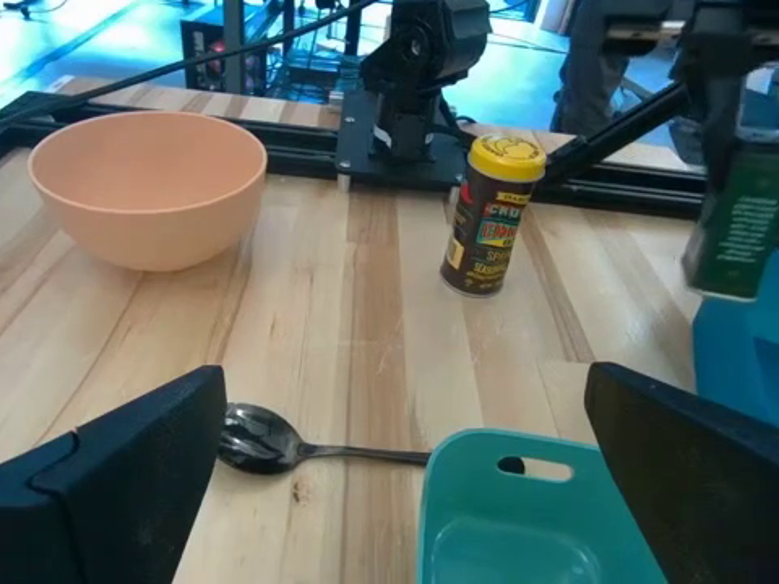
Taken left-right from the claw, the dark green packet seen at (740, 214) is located 179 millimetres right.
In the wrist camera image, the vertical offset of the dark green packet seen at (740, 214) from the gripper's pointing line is 5 millimetres up.
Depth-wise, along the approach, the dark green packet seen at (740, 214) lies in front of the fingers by 166 millimetres.
